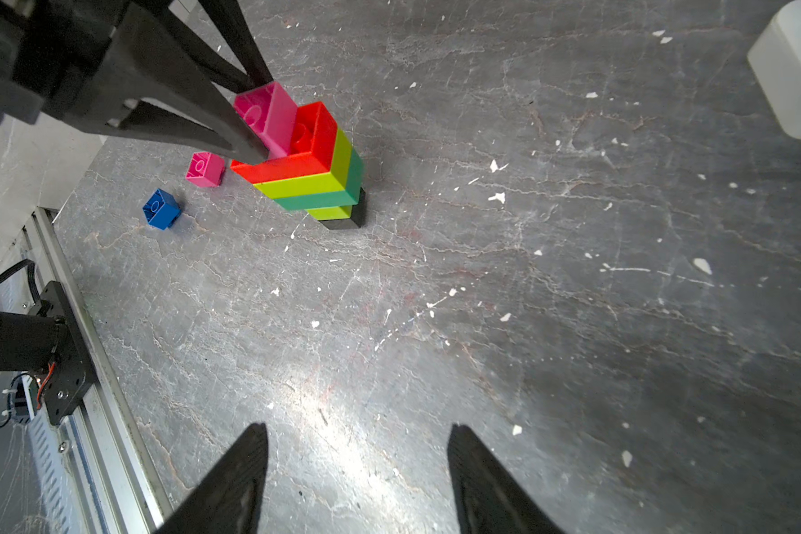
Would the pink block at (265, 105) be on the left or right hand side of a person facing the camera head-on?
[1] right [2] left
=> 1
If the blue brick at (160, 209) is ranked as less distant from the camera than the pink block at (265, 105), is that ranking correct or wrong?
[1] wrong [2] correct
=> 1
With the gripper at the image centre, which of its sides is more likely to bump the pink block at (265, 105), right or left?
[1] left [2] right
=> 1
